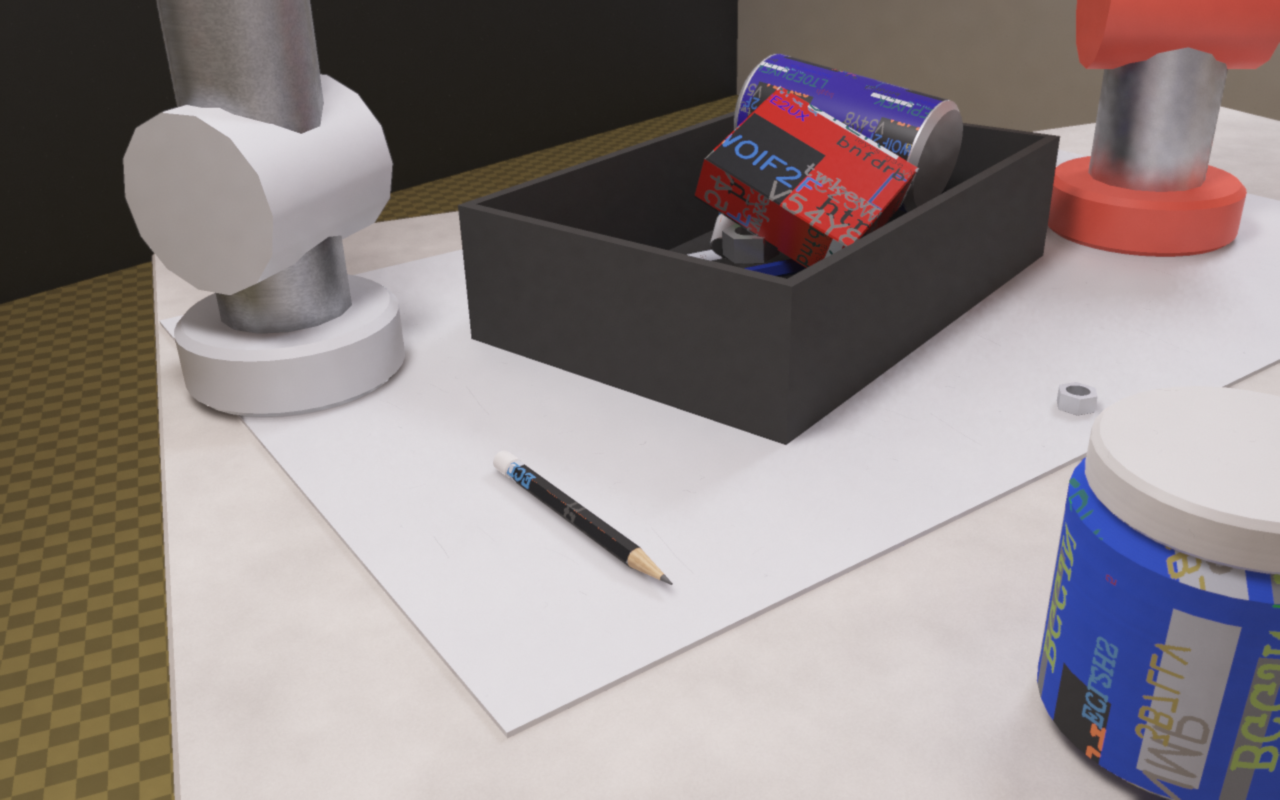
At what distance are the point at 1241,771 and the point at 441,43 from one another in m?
3.497

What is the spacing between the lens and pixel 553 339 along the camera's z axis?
0.572 m

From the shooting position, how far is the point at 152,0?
281.5cm

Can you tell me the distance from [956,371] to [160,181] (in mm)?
384

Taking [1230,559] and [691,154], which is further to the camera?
[691,154]

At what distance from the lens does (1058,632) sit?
13.07 inches

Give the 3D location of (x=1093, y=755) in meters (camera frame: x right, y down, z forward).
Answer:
(0.130, 0.102, 0.325)

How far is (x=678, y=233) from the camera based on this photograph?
2.390ft

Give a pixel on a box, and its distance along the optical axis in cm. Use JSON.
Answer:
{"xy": [803, 179], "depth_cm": 56.5}

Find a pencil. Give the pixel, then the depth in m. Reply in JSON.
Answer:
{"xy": [578, 515], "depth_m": 0.440}

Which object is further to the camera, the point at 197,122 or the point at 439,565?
the point at 197,122

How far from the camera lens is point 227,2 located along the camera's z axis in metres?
0.472

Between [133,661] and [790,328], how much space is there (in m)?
1.367

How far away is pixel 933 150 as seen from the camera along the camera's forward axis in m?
0.636

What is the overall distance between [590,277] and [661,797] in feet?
0.907

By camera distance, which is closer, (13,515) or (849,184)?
(849,184)

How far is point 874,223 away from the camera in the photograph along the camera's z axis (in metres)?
0.562

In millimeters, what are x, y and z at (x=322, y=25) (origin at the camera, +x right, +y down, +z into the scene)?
(-891, -1051, 3178)

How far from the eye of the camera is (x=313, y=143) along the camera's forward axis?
1.681 feet
